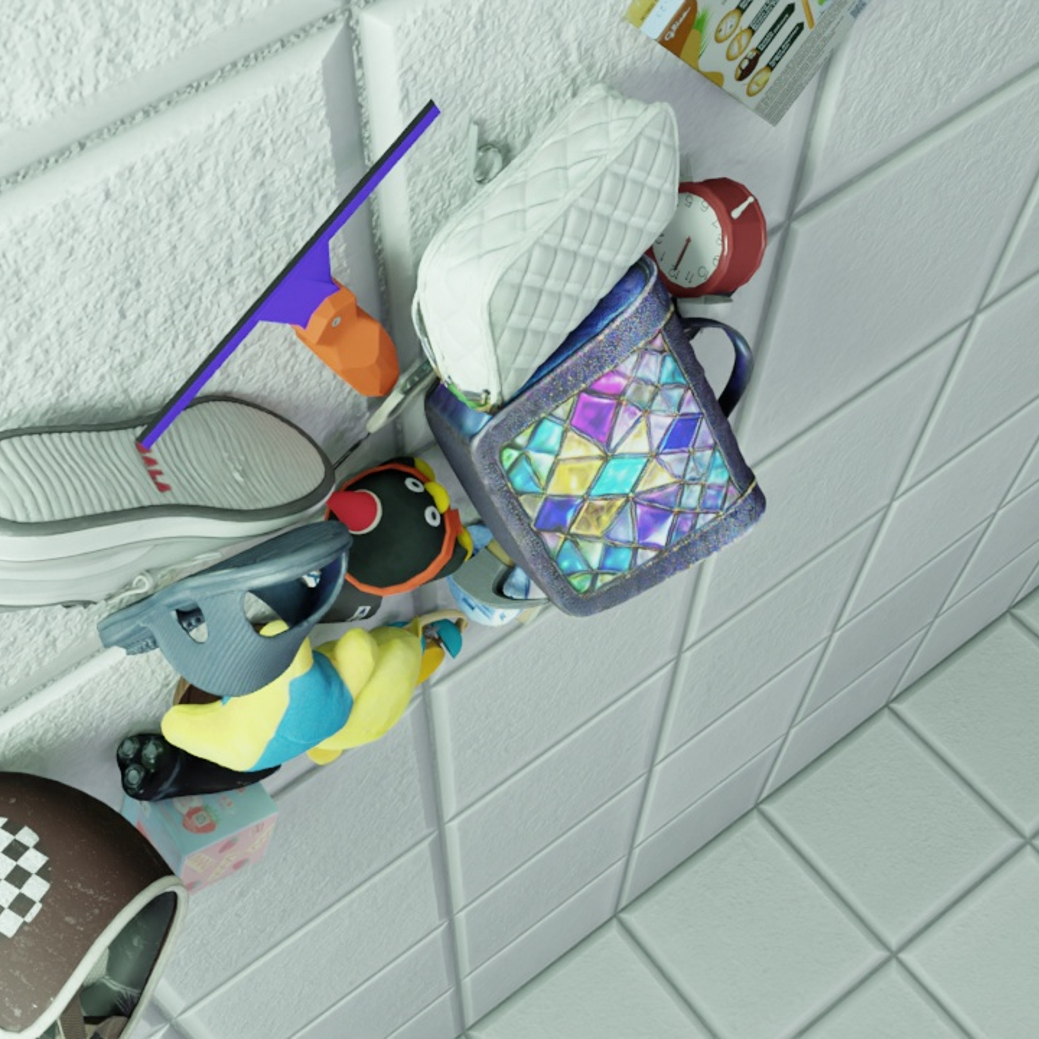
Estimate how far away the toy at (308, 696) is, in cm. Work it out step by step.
Edge pixels: (172, 745), (420, 626)
Actual size across the line of sight ≈ 21.4 cm
Size in pixels = √((420 − 172)² + (745 − 626)²) = 275 px
Focal length ≈ 1320 px
Distance = focal length × actual size ÷ size in pixels = 1320 × 21.4 ÷ 275 = 102.7 cm
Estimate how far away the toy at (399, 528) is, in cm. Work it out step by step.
Edge pixels: (347, 572), (465, 526)
Actual size across the line of sight ≈ 9.1 cm
Size in pixels = √((465 − 347)² + (572 − 526)²) = 127 px
Distance = focal length × actual size ÷ size in pixels = 1320 × 9.1 ÷ 127 = 94.6 cm
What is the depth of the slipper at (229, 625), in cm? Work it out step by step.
Edge pixels: (104, 645), (350, 534)
Actual size across the line of sight ≈ 16.7 cm
Size in pixels = √((350 − 104)² + (645 − 534)²) = 270 px
Distance = focal length × actual size ÷ size in pixels = 1320 × 16.7 ÷ 270 = 81.6 cm
